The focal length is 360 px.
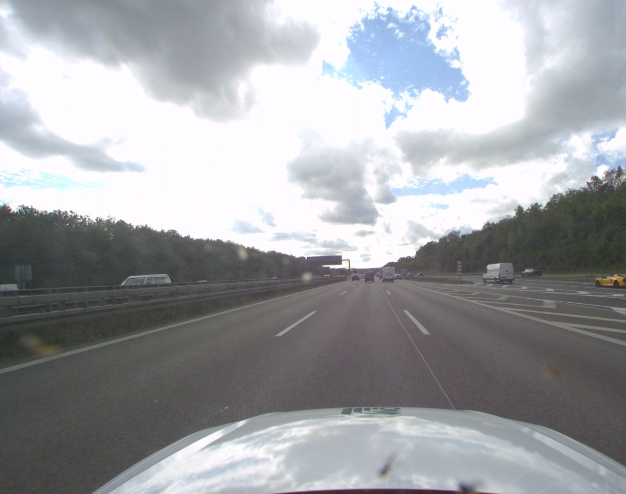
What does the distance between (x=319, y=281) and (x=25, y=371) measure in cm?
4553

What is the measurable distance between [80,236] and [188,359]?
9314 cm

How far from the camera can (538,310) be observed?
41.0 feet

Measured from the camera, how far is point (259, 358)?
266 inches

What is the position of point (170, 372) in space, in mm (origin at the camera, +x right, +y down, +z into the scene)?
(-2192, 1987, 6006)

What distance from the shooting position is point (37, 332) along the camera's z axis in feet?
33.3

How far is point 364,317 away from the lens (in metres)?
12.3

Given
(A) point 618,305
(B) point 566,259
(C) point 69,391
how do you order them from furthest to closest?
(B) point 566,259 → (A) point 618,305 → (C) point 69,391

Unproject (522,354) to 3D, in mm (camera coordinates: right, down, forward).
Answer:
(3838, 1938, 5957)

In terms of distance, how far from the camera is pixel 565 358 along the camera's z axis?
5546mm

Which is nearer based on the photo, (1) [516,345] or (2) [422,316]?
(1) [516,345]

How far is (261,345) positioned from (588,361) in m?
6.32

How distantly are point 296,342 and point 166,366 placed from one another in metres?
2.64

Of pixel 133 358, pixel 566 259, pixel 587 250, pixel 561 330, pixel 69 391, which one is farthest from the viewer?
pixel 566 259

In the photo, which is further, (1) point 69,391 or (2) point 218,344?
(2) point 218,344

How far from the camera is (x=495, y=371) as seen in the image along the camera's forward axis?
4976 mm

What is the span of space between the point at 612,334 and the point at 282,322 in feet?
29.6

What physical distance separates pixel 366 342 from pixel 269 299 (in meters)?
15.5

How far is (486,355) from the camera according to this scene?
19.6ft

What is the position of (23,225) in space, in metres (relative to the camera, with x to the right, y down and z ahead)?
(-49.67, -3.29, 72.07)

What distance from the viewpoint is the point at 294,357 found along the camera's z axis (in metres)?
6.70

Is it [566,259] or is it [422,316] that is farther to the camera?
[566,259]

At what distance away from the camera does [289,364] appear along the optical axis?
6.17m
